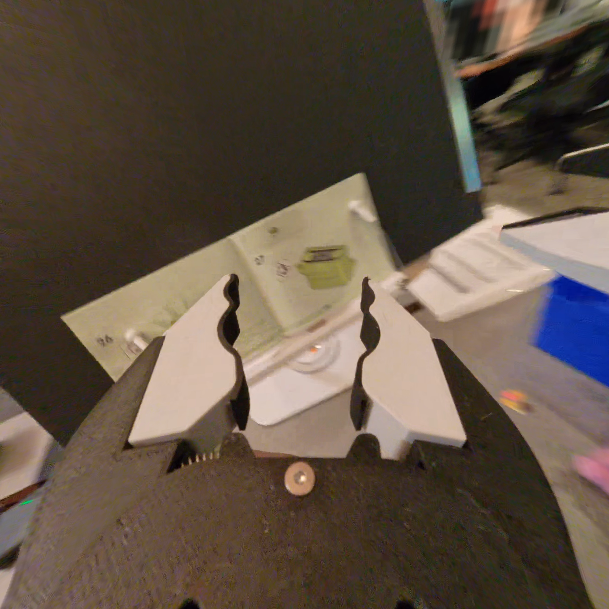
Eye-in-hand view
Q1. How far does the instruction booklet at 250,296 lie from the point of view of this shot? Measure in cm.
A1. Roughly 22.6 centimeters.

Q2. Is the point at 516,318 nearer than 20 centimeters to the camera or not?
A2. No.

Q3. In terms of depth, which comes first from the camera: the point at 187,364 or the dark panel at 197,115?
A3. The point at 187,364.

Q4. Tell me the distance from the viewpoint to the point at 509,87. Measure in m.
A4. Roughly 1.860 meters.

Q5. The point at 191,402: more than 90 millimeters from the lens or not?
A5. No.

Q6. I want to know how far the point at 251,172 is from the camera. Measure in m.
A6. Roughly 0.205 meters.

